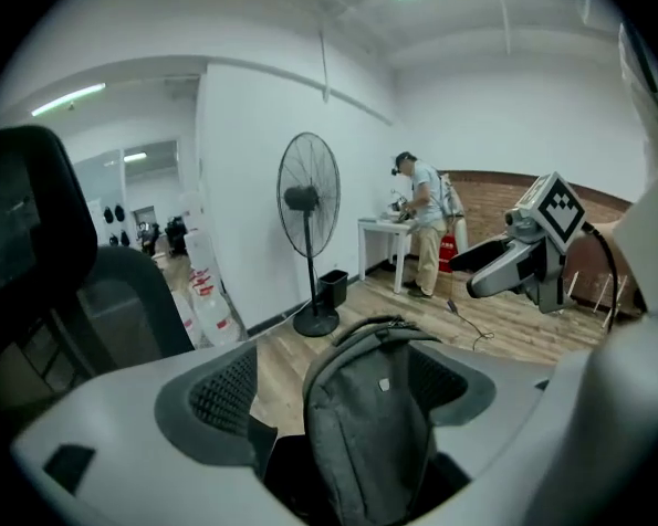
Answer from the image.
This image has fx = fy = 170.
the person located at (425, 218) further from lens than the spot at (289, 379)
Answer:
yep
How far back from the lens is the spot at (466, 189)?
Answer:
The camera is 177.3 centimetres from the spot at (466, 189).
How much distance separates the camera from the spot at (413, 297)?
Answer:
169.5 centimetres.
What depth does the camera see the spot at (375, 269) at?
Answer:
243.4 centimetres from the camera.
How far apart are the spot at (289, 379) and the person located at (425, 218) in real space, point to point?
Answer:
About 176.9 centimetres apart.
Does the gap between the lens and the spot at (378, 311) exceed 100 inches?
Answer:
nope
